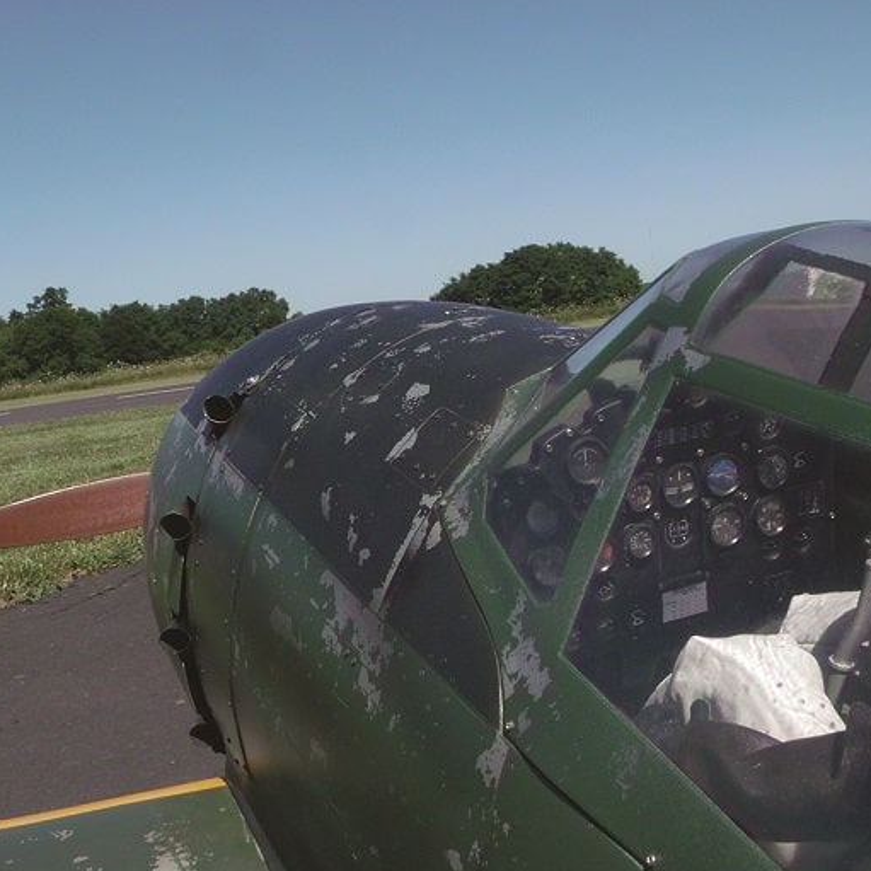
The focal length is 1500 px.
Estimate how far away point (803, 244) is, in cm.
243.5
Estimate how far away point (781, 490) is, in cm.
272.6
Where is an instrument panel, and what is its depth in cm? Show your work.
Pixel: (672, 529)
Endpoints: (522, 573), (829, 484)
Size in pixels = √((829 − 522)² + (573 − 484)²) = 320 px
Physical size ≈ 54.8 cm
Depth = focal length × physical size ÷ size in pixels = 1500 × 54.8 ÷ 320 = 256.9 cm
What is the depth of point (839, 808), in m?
1.948
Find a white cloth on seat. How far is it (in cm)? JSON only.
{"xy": [783, 667], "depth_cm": 217.0}
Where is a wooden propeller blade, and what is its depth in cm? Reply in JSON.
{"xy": [53, 517], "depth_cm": 461.2}
